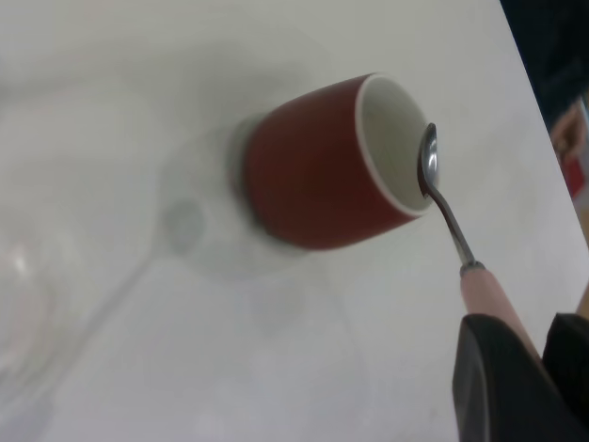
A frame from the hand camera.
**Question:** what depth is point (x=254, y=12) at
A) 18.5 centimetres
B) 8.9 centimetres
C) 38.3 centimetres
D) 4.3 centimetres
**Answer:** C

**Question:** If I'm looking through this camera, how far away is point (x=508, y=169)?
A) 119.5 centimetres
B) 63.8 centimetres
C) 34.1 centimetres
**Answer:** B

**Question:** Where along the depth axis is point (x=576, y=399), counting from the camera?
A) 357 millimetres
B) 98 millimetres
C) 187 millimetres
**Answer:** B

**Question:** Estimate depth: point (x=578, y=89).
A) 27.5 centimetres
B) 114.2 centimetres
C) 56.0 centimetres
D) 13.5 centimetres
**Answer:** B

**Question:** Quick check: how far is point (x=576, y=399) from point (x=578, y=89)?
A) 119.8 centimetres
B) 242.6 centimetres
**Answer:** A

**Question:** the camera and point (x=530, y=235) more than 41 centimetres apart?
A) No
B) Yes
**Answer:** B

